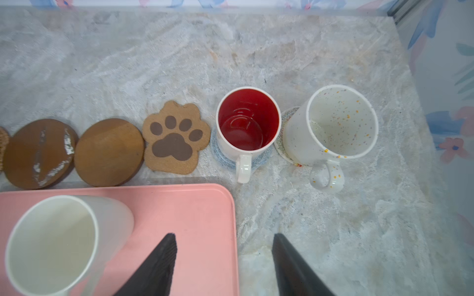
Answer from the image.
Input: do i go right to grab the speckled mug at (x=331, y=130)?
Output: Yep.
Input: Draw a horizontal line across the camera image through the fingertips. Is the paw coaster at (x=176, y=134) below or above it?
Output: Above.
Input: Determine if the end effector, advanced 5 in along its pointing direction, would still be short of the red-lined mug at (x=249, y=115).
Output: Yep.
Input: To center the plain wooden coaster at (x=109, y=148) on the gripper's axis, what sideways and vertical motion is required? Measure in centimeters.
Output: Left by 18.5 cm, down by 3.6 cm.
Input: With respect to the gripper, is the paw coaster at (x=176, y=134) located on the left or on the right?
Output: Left.
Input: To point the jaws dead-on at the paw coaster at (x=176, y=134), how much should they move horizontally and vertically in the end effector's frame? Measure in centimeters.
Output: Left by 7.9 cm, down by 2.2 cm.
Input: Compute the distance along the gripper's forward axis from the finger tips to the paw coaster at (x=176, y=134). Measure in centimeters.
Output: 20.6 cm.
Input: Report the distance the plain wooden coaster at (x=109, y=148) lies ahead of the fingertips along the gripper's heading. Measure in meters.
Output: 0.184 m.
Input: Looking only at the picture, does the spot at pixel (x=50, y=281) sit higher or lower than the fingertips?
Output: Lower.
